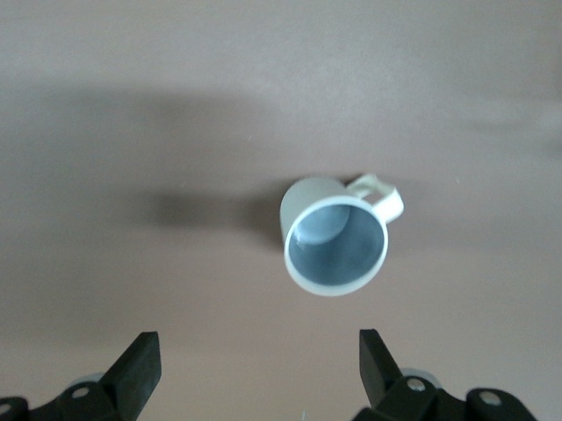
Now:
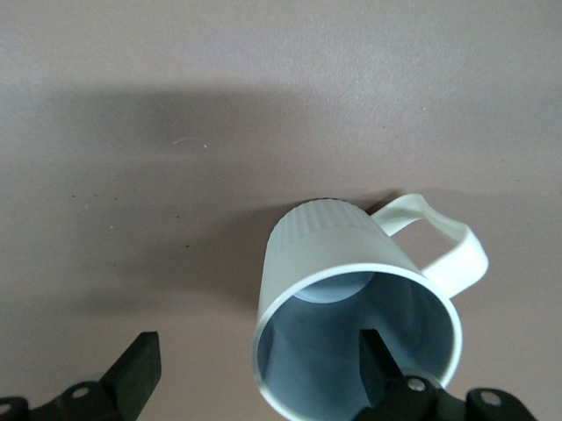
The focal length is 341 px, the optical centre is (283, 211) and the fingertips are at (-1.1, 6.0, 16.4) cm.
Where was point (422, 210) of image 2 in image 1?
[375, 184]
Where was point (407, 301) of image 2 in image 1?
[362, 228]
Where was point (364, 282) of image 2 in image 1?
[342, 226]
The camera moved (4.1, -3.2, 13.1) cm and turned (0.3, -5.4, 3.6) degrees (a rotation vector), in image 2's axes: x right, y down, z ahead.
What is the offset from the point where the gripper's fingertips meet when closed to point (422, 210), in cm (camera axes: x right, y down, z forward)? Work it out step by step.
In image 1: (375, 184)
Lens distortion: small
Without the rotation = (375, 184) rotated by (-0.3, 5.4, -3.6) degrees = (409, 178)
Shift in y = 178 - 210 = -32 px
Pixels from centre = 178 - 211 = -33 px
Depth = (focal length * move down - pixels from centre * move ahead) / shift = (341 * (-3.2) - (-33) * 13.1) / (-32) = (-1091.2 - (-432.3)) / (-32) = -658.9 / (-32) = 20.6 cm
Right of the camera = (x - centre x) * depth / focal length = (422 - 283) * 20.6 / 341 = 8.4 cm
Down from the camera = (y - centre y) * depth / focal length = (210 - 211) * 20.6 / 341 = -0.1 cm
From the fingertips = (right, down, depth) - fingertips = (8.4, -0.1, 20.6) - (-1.1, 6.0, 16.4) = (9.5, -6.1, 4.2) cm
Between the fingers? no
